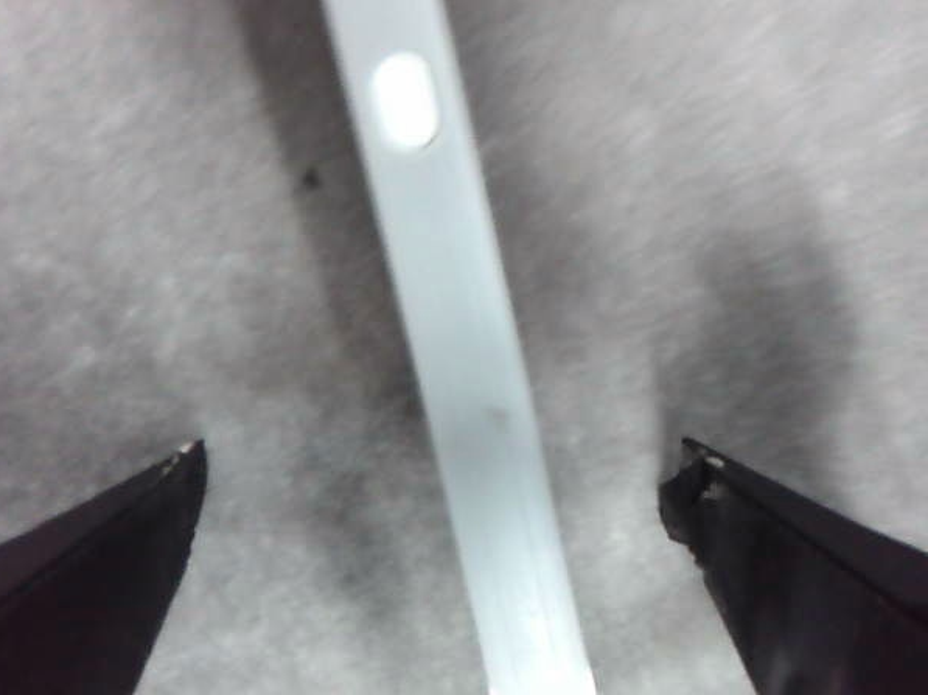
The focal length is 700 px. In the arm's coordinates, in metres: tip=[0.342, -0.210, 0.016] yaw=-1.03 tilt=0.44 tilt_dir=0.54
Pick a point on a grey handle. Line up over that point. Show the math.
Grey handle: pixel (453, 370)
Going straight down, the gripper lands at: (441, 465)
Gap right in the image ~ 0.002 m
Gap up in the image ~ 0.017 m
Image right, in the arm's axes = (cos(yaw), sin(yaw)) = (cos(-1.03), sin(-1.03)) = (0.515, -0.857)
Image up, in the arm's axes = (-sin(yaw), cos(yaw)) = (0.857, 0.515)
Move = gap right * image right + gap up * image up = 0.002 * (0.515, -0.857) + 0.017 * (0.857, 0.515) = (0.016, 0.007) m
Goal = tip + move = (0.342, -0.210) + (0.016, 0.007) = (0.358, -0.203) m
Length of the move = sqrt(0.016**2 + 0.007**2) = 0.017 m
Lined up before the move (within 0.02 m)? 0.017 < 0.02, so yes
